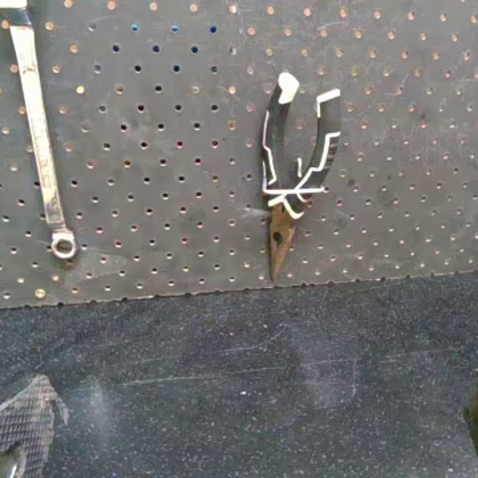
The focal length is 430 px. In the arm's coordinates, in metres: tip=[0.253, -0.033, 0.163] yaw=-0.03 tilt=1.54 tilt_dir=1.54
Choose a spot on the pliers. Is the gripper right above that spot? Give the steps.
Pliers: pixel (287, 198)
Going straight down, the gripper lands: below the picture
Offset right in the picture ≈ 0.016 m
Offset up in the picture ≈ 0.231 m
Picture right, in the arm's axes = (cos(yaw), sin(yaw)) = (cos(-0.03), sin(-0.03)) = (1.000, -0.030)
Picture up, in the arm's axes = (-sin(yaw), cos(yaw)) = (0.030, 1.000)
Move = offset right * picture right + offset up * picture up = 0.016 * (1.000, -0.030) + 0.231 * (0.030, 1.000) = (0.023, 0.231) m
Target = tip + move = (0.253, -0.033) + (0.023, 0.231) = (0.276, 0.198) m
Length of the move = sqrt(0.023^2 + 0.231^2) = 0.232 m
Lined up (within 0.02 m)? 0.232 >= 0.02, so no
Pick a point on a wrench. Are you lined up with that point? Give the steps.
Wrench: pixel (39, 132)
Going straight down, the gripper lands: below the picture
Offset right in the picture ≈ -0.154 m
Offset up in the picture ≈ 0.208 m
Picture right, in the arm's axes = (cos(yaw), sin(yaw)) = (cos(-0.03), sin(-0.03)) = (1.000, -0.030)
Picture up, in the arm's axes = (-sin(yaw), cos(yaw)) = (0.030, 1.000)
Move = offset right * picture right + offset up * picture up = -0.154 * (1.000, -0.030) + 0.208 * (0.030, 1.000) = (-0.148, 0.213) m
Target = tip + move = (0.253, -0.033) + (-0.148, 0.213) = (0.105, 0.180) m
Length of the move = sqrt((-0.148)^2 + 0.213^2) = 0.259 m
Lined up (within 0.02 m)? 0.259 >= 0.02, so no
